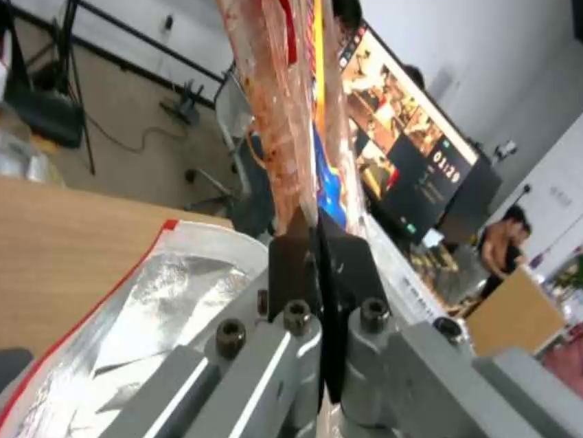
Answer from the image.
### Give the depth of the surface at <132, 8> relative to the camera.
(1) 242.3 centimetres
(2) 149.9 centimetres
(1) 242.3 centimetres

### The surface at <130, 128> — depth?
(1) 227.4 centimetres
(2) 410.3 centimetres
(1) 227.4 centimetres

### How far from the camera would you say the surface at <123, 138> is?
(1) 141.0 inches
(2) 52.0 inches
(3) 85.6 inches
(3) 85.6 inches

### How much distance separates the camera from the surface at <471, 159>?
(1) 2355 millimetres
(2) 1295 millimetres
(2) 1295 millimetres

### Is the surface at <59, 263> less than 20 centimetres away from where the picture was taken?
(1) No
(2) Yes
(1) No

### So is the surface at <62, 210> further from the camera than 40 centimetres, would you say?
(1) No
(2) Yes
(2) Yes

